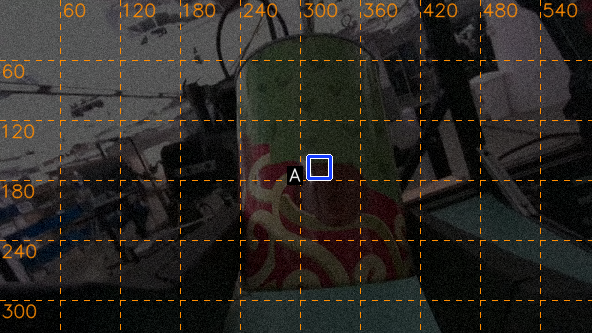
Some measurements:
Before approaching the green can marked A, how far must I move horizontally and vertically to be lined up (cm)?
left 0.4 cm / up 2.5 cm
